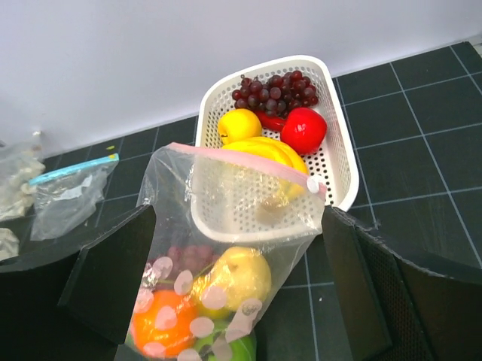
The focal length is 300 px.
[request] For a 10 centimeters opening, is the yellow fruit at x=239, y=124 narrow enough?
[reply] Yep
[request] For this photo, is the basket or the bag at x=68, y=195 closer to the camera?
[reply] The basket
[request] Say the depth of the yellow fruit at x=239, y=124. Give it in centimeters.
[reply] 51.8 centimeters
